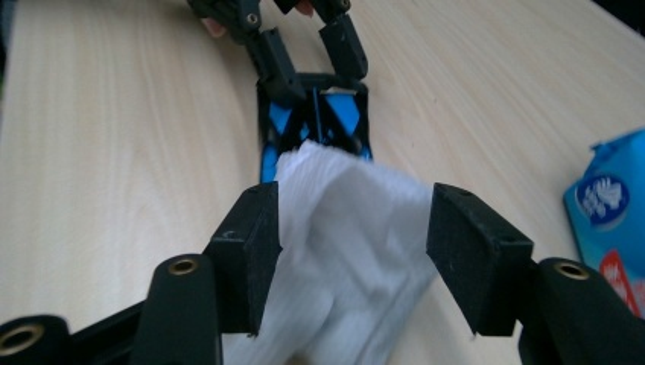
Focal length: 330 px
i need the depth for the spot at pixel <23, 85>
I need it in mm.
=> Approximately 207 millimeters
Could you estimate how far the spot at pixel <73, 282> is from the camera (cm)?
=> Approximately 15 centimeters
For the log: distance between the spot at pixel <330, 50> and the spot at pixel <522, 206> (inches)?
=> Approximately 6 inches
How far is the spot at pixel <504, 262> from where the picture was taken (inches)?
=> Approximately 3 inches
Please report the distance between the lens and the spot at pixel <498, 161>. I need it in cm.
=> Approximately 23 centimeters
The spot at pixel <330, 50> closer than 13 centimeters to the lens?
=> No
